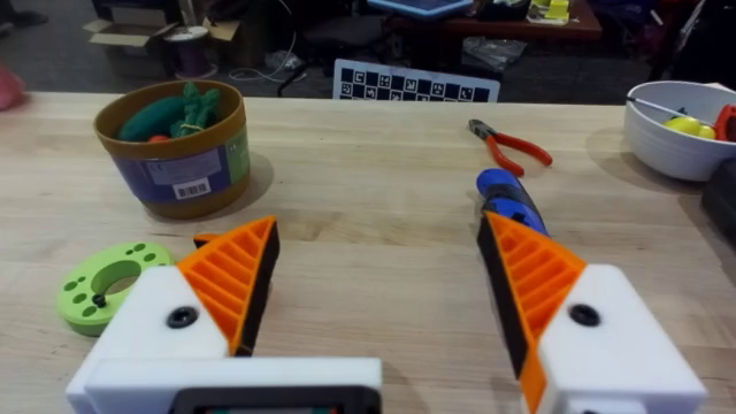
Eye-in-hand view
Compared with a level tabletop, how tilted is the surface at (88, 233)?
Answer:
0 deg
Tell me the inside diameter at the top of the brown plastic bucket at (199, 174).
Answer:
137mm
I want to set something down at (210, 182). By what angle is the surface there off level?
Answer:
84 deg
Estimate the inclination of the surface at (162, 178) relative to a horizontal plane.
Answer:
86 deg
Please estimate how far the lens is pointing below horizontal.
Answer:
40 deg
